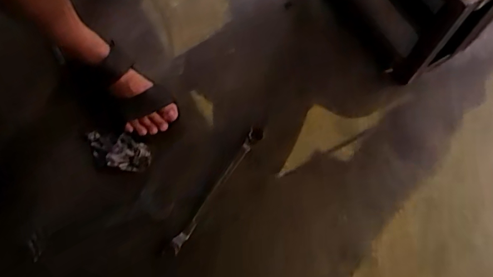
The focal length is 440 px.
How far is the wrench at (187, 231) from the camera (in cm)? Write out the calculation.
Edges: (260, 127), (170, 253)
Physical size across the line of sight ≈ 26.0 cm
Size in pixels = √((260 - 170)² + (253 - 127)²) = 155 px
Depth = focal length · physical size / size in pixels = 440 · 26.0 / 155 = 73.8 cm
